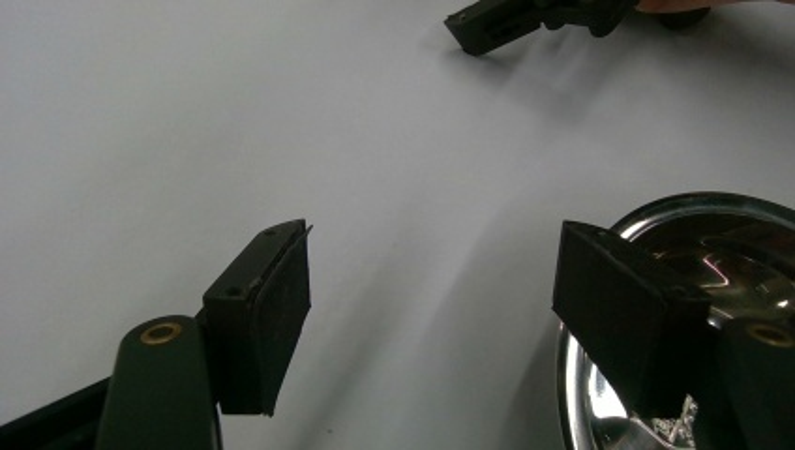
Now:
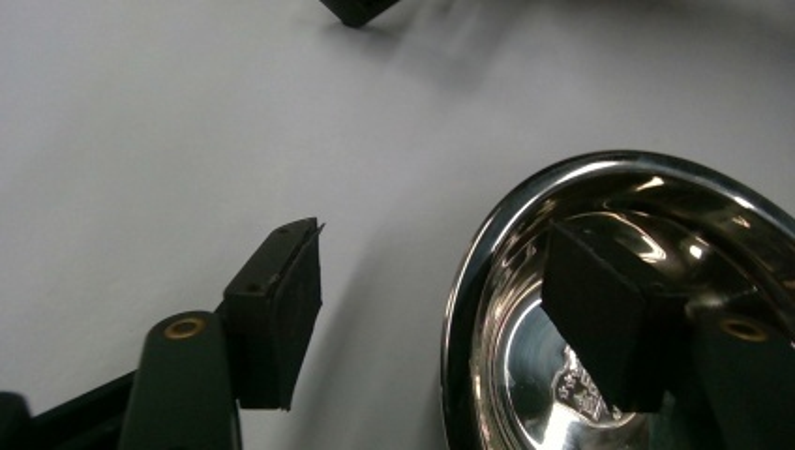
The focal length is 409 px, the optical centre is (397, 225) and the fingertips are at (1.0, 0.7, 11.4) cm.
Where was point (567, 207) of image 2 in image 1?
[662, 241]
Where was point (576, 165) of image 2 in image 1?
[676, 204]
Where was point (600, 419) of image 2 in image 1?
[676, 442]
